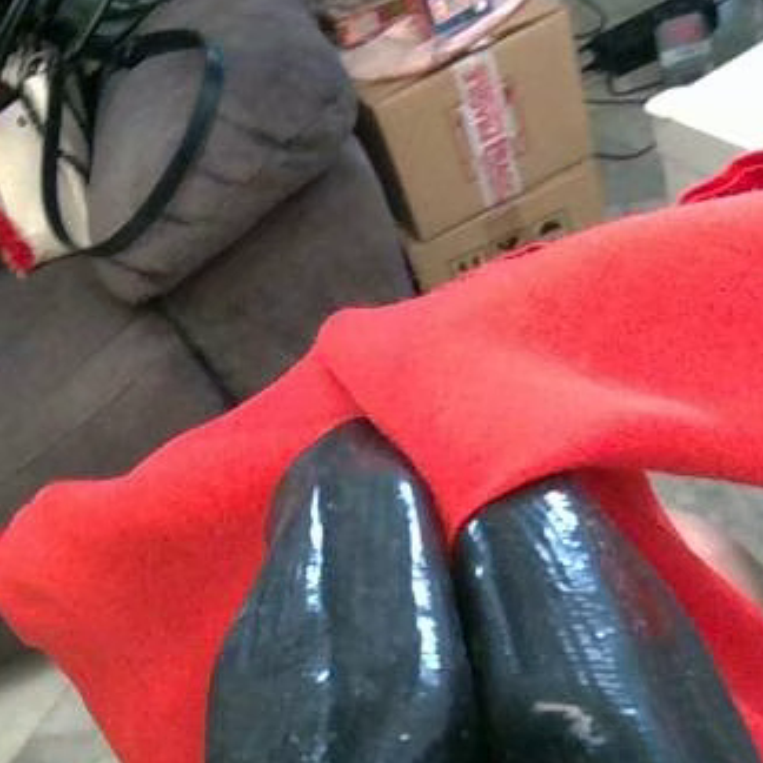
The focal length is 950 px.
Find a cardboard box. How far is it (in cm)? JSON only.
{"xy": [460, 137], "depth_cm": 104.2}
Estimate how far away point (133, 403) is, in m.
0.95
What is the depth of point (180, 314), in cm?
92.2
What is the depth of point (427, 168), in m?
1.05
